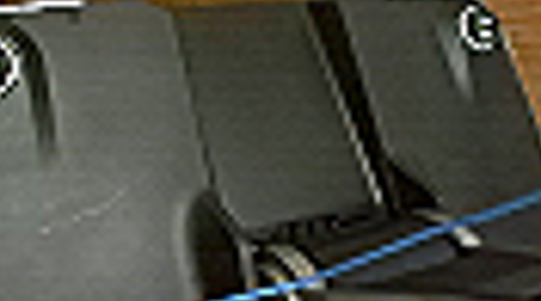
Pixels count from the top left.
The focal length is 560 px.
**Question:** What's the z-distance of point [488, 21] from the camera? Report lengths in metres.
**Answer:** Approx. 0.666 m

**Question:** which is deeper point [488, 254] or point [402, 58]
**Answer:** Point [402, 58]

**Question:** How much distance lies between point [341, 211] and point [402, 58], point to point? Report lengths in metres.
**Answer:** Approx. 0.183 m

